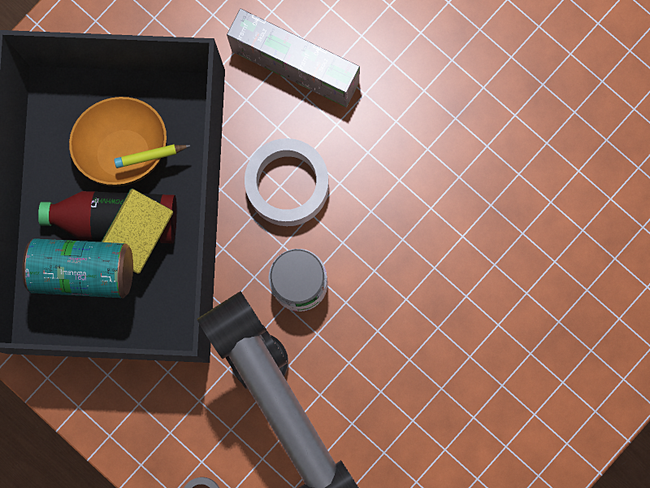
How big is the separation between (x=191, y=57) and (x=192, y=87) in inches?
3.54

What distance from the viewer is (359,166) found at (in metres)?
2.097

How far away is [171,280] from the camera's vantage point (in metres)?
2.080

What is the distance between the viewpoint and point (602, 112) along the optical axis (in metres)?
2.100

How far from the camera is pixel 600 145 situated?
2095 mm

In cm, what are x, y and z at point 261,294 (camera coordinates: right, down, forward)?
(-8.2, 6.4, 207.9)

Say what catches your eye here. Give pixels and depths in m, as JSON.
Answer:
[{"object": "can", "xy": [78, 267], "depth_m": 1.933}, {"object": "sponge", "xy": [138, 226], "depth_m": 1.998}]

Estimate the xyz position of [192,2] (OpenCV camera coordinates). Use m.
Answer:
(-0.173, -0.316, 2.126)

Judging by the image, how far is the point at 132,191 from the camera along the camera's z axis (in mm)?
1991

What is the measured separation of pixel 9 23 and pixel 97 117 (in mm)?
1024

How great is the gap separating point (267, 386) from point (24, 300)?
42.0cm

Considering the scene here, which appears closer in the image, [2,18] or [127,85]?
[127,85]

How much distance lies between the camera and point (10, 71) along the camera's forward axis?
2.005 meters

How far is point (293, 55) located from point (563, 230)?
1.350ft

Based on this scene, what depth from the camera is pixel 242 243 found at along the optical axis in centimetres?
208.7

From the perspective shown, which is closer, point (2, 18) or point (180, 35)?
point (180, 35)

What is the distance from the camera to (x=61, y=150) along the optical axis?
210.2 cm
